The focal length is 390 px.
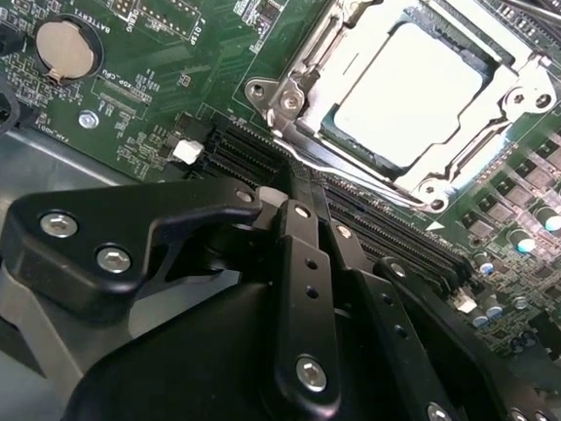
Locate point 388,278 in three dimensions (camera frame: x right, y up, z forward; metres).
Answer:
(0.031, -0.020, 0.113)

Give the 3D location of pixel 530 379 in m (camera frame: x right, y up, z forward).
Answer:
(0.140, -0.095, 0.219)

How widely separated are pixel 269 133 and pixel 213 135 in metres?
0.025

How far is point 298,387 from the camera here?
59mm

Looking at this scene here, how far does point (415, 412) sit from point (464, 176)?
12.6cm

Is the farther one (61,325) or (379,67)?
(379,67)

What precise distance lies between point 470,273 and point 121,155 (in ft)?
0.545

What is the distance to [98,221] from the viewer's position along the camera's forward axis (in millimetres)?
74

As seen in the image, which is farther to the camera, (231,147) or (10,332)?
(231,147)

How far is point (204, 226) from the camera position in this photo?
0.102 metres

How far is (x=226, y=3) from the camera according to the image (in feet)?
0.428

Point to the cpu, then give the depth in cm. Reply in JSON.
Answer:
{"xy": [413, 95], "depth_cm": 14.0}

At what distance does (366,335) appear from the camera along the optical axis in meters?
0.084

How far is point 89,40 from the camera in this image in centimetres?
13.2

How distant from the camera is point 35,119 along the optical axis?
0.498 ft

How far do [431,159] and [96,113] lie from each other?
0.135m

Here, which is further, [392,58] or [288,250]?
[392,58]

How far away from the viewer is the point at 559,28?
0.133 meters
